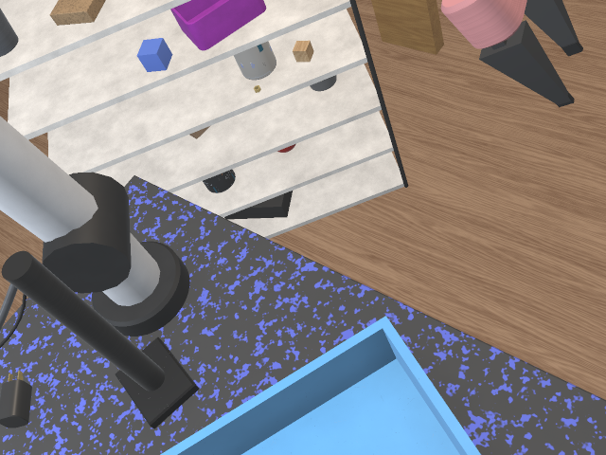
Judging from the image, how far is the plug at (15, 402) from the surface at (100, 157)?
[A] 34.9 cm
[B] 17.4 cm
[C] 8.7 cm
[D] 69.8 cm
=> D
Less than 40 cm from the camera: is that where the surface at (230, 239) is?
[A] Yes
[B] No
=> B
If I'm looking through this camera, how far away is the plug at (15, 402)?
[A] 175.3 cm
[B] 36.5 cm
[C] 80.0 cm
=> C
